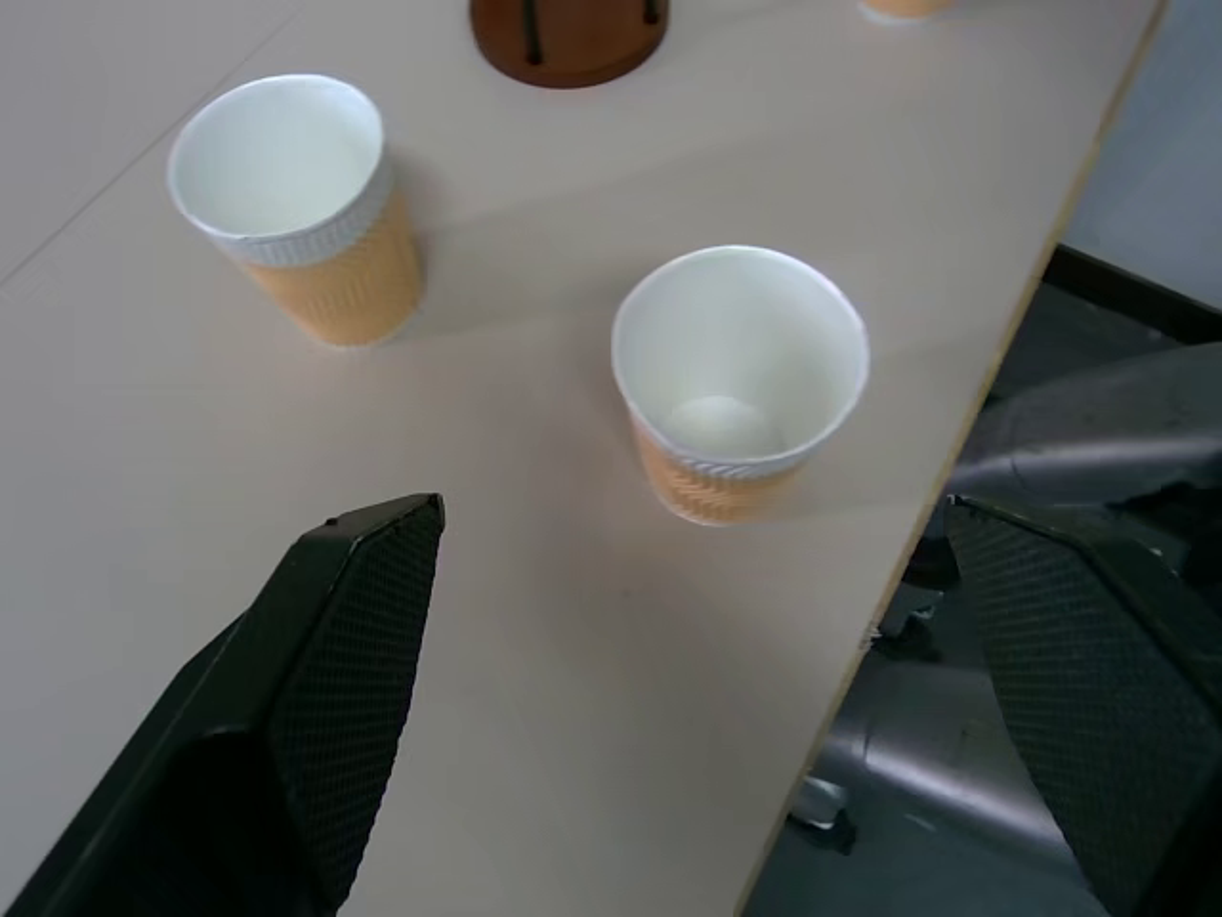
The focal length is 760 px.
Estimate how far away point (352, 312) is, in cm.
30.1
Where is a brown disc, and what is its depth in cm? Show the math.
Position in the image: (592, 39)
Endpoints: (478, 43), (659, 43)
Span in pixels = 659 - 478 = 181 px
True span ≈ 9.5 cm
Distance from the camera = focal length · true span / span in pixels = 760 · 9.5 / 181 = 39.9 cm
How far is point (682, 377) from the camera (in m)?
0.285
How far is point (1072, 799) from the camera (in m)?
0.076
